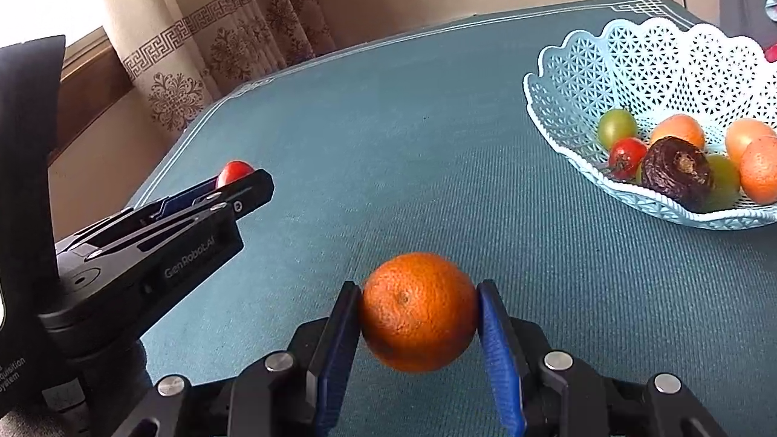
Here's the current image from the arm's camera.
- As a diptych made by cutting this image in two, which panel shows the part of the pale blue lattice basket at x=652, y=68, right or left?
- Right.
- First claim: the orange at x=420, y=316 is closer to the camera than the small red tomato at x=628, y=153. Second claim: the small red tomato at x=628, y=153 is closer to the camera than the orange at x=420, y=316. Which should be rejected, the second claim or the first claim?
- The second claim.
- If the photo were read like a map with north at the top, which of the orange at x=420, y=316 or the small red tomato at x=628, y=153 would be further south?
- The orange.
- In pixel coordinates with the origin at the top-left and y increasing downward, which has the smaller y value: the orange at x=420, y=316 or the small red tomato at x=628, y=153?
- The small red tomato.
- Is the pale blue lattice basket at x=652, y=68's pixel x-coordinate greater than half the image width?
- Yes.
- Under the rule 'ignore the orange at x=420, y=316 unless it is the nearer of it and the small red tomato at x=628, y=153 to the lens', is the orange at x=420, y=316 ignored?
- No.
